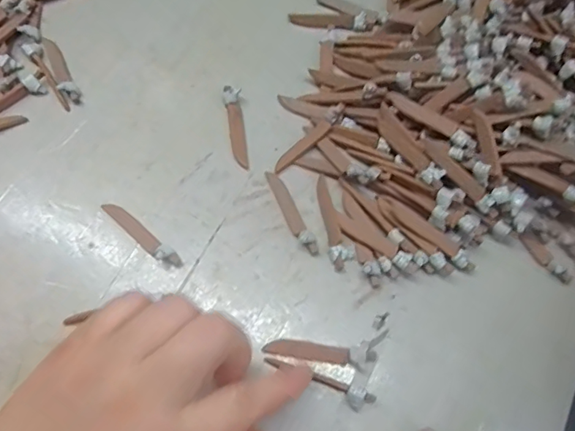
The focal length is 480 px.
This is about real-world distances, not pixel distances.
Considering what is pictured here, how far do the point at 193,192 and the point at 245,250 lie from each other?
49 mm

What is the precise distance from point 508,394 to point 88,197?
0.260 m

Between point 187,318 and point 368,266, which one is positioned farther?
point 368,266

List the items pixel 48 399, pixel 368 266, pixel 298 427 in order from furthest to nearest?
pixel 368 266 → pixel 298 427 → pixel 48 399

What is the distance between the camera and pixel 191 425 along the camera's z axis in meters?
0.185

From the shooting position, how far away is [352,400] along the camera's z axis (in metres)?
0.247

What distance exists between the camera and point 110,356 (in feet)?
0.634

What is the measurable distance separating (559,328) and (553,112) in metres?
0.121

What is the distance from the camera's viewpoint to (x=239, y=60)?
12.95 inches

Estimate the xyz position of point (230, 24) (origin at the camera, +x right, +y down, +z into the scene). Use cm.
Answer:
(-4.0, -13.5, 34.1)

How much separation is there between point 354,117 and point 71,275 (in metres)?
0.193

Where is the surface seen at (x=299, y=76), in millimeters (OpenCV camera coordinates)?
(8, -94, 324)

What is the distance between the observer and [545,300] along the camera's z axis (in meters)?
0.274

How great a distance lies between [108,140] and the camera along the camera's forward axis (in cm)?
30.6

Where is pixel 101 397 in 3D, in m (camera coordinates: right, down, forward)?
(-0.070, 0.069, 0.184)

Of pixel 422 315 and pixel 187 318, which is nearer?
pixel 187 318

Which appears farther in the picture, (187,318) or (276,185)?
(276,185)

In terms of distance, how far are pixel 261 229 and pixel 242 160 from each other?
0.047m

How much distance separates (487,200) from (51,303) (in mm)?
250

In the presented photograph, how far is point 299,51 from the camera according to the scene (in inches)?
13.11

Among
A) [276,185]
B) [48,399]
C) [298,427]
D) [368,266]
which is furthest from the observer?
[276,185]

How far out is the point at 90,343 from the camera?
20.0cm

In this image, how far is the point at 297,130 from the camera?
0.311 metres
